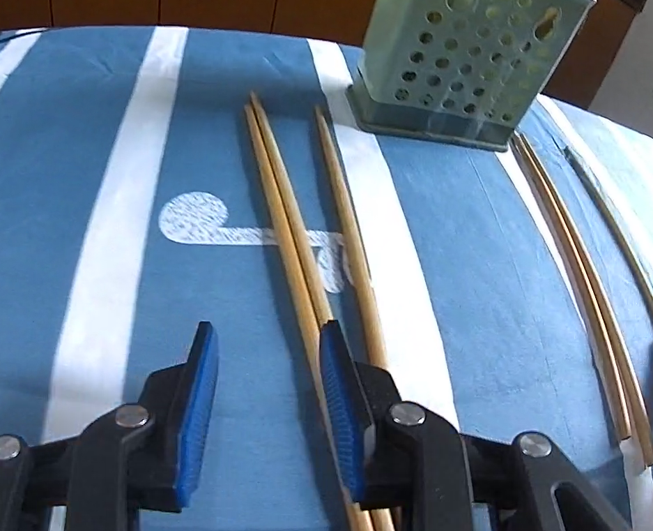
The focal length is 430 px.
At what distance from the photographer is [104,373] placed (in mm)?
138

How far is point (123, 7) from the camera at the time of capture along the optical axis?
106.4 cm

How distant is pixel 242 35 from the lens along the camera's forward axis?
12.48 inches

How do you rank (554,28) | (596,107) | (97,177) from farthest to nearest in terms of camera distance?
(596,107) → (554,28) → (97,177)

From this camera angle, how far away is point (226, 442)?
0.451 ft

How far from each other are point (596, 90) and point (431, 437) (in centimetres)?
215.9

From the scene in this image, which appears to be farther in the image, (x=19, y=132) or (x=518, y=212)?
(x=518, y=212)

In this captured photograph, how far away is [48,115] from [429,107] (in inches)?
9.59

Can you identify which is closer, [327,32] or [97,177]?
[97,177]

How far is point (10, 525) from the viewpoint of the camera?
0.044 m

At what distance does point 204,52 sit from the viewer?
0.941ft

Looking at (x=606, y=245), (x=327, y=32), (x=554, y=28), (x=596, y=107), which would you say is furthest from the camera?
(x=596, y=107)

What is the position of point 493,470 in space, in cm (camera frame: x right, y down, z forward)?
(3.4, 4.1, 7.4)

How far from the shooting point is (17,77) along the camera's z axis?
223 mm

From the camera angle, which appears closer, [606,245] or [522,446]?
[522,446]

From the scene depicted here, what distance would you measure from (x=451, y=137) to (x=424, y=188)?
2.58 inches

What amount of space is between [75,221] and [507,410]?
0.214m

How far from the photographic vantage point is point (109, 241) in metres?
0.172

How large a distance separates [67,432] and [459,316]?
0.567 feet

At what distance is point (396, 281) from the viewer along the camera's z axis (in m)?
0.201

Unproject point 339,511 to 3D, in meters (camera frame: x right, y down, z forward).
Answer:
(0.007, 0.086, 0.133)

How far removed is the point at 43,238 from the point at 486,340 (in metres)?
0.211

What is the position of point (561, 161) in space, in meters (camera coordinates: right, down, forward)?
(0.210, -0.085, 0.330)
